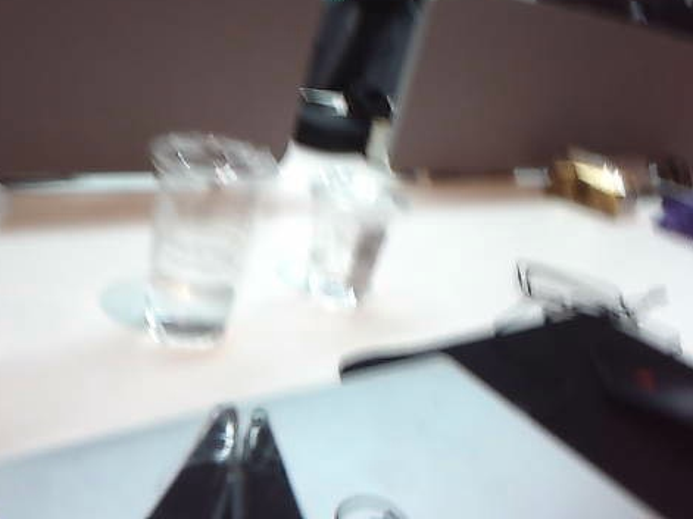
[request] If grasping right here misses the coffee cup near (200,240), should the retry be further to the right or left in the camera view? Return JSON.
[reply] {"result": "left"}
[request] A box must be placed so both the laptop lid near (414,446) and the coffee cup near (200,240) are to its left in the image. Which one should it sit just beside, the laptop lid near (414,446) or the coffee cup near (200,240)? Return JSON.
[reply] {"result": "the laptop lid"}
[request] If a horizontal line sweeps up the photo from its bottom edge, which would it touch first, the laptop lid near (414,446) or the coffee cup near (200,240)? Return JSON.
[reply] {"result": "the laptop lid"}
